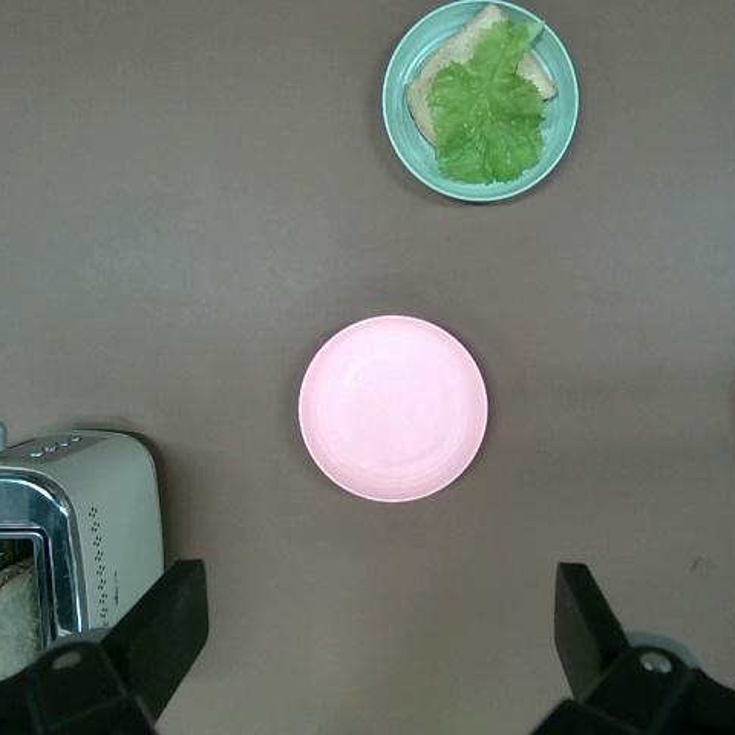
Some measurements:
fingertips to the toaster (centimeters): 43.0
